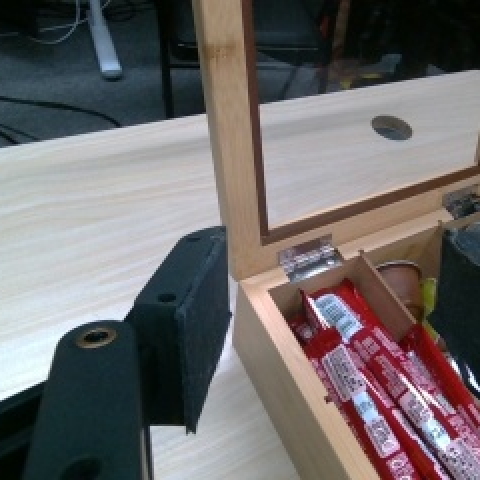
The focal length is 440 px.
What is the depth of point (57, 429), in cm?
5.1
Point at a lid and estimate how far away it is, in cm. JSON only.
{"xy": [303, 161], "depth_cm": 24.4}
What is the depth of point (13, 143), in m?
1.26
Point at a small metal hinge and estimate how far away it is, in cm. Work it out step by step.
Position in the image: (311, 257)
Opposite edges: (304, 243), (314, 273)
Size in pixels = √((314 - 304)² + (273 - 243)²) = 32 px
True size ≈ 1.9 cm
Depth = focal length × true size / size in pixels = 440 × 1.9 / 32 = 26.1 cm
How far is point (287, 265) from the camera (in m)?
0.26
